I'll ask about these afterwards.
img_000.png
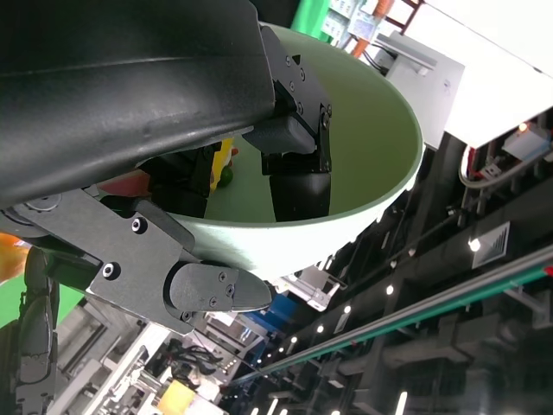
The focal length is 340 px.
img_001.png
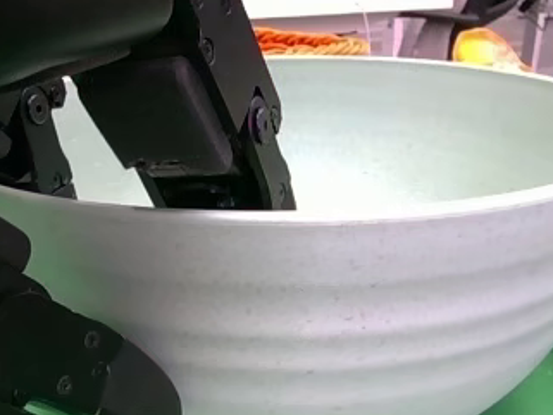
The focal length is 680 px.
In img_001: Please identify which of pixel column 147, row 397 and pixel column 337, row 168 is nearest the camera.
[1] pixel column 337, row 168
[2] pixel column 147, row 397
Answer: 2
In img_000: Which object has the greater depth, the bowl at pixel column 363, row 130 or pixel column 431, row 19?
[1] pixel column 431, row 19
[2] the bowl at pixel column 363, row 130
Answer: 1
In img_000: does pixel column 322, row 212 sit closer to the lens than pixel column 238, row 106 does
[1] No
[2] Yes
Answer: 1
